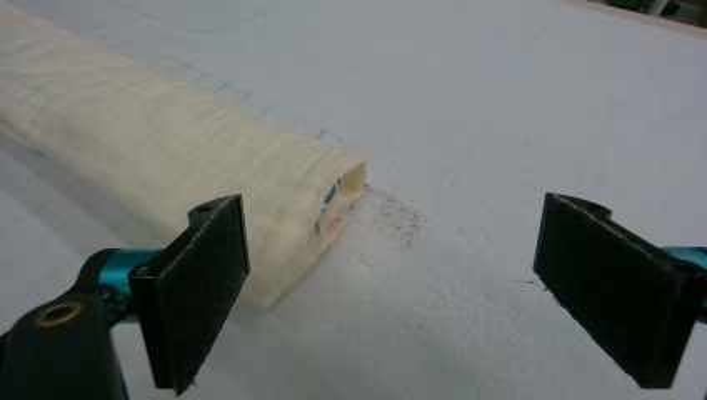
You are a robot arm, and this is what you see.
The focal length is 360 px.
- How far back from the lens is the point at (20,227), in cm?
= 16.0
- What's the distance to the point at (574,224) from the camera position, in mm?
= 85
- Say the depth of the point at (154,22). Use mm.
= 281
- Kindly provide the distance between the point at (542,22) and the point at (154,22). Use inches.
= 12.1
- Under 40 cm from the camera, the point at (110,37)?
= Yes
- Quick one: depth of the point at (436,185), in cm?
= 17.9
